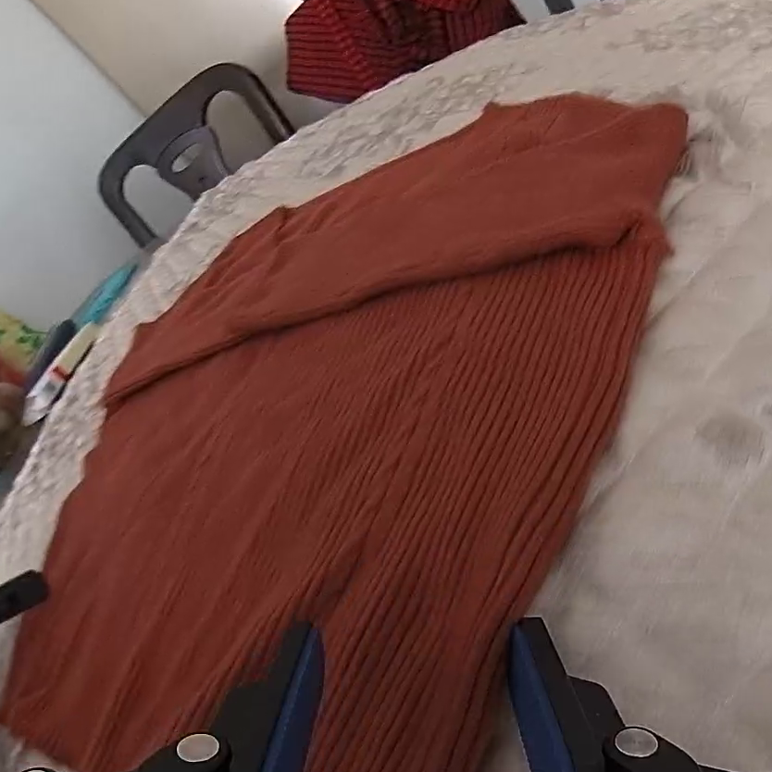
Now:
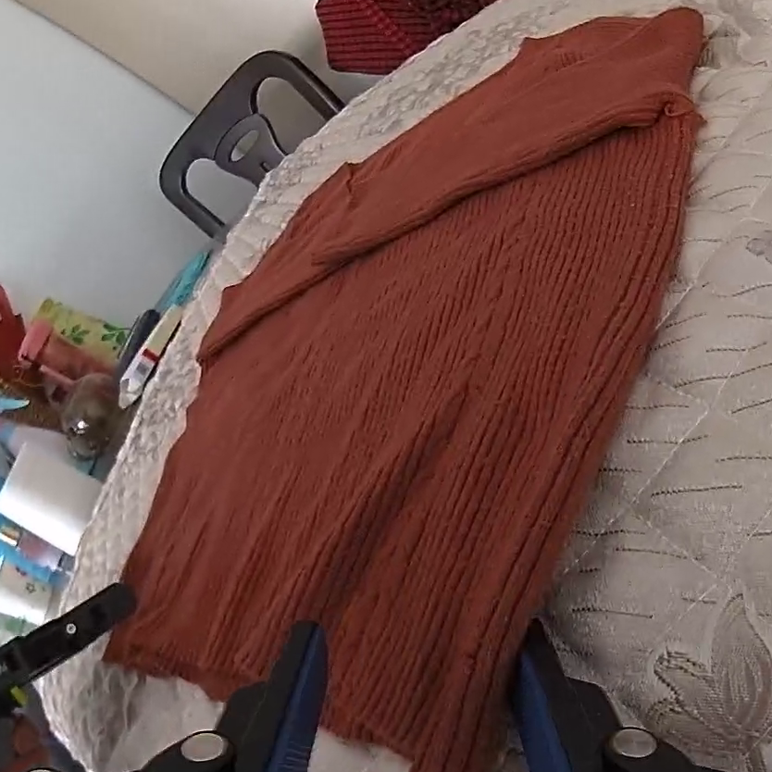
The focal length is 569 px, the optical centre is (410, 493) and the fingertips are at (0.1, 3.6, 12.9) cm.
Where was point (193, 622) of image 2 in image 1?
[75, 718]
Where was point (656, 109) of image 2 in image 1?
[620, 229]
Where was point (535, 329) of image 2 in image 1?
[447, 485]
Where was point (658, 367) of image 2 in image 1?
[575, 560]
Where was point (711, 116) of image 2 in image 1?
[679, 244]
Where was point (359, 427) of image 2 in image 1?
[249, 551]
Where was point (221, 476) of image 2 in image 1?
[110, 554]
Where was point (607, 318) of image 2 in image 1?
[528, 491]
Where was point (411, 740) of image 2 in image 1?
out of view
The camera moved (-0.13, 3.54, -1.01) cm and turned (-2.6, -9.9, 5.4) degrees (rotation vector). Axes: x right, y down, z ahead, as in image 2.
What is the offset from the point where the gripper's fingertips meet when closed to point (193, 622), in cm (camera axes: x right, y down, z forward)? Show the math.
In image 1: (75, 718)
Lens distortion: too large to triangulate
Estimated depth ≈ 21.5 cm
Right of the camera ≈ -8.8 cm
Down from the camera ≈ 5.2 cm
From the fingertips = (right, down, depth) − fingertips = (-8.8, 5.2, 21.5) − (0.1, 3.6, 12.9) = (-8.9, 1.6, 8.6) cm
Would the fingertips close on that exact spot? no
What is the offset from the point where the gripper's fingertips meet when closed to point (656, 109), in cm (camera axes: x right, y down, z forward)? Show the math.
In image 1: (620, 229)
Lens distortion: too large to triangulate
Estimated depth ≈ 14.9 cm
Right of the camera ≈ 8.5 cm
Down from the camera ≈ -13.2 cm
From the fingertips = (right, down, depth) − fingertips = (8.5, -13.2, 14.9) − (0.1, 3.6, 12.9) = (8.4, -16.8, 2.0) cm
Would the fingertips close on that exact spot? no
